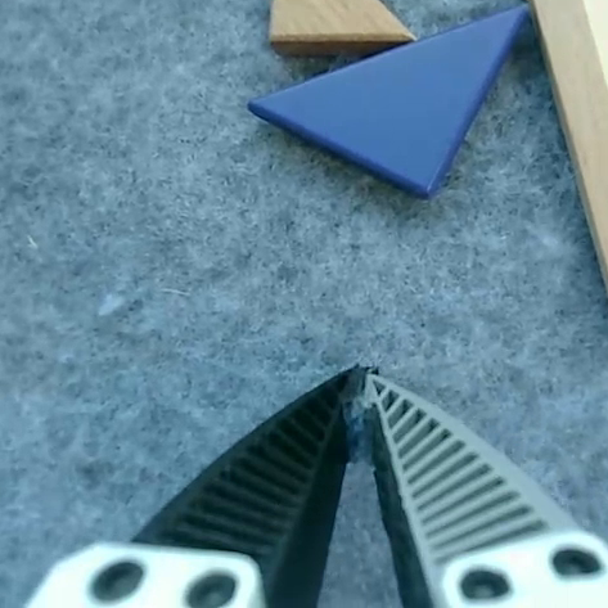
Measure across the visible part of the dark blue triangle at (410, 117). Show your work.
Real span ≈ 3.3 cm
Opposite edges: (386, 50), (436, 189)
Apparent span = √((436 − 386)² + (189 − 50)²) = 148 px
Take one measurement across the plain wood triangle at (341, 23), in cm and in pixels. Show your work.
Real span ≈ 3.0 cm
Opposite edges: (270, 23), (401, 23)
Apparent span = 401 − 270 = 131 px
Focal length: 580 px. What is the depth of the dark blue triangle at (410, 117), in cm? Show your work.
Distance from the camera = focal length × real span / apparent span = 580 × 3.3 / 148 = 12.9 cm
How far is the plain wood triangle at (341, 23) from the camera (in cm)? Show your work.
Distance from the camera = focal length × real span / apparent span = 580 × 3.0 / 131 = 13.3 cm
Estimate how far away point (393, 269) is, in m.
0.135
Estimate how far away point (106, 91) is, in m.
0.145
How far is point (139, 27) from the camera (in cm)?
14.5
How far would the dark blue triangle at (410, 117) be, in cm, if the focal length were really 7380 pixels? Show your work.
Distance from the camera = focal length × real span / apparent span = 7380 × 3.3 / 148 = 164.6 cm
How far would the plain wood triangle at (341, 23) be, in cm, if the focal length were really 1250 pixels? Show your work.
Distance from the camera = focal length × real span / apparent span = 1250 × 3.0 / 131 = 28.6 cm
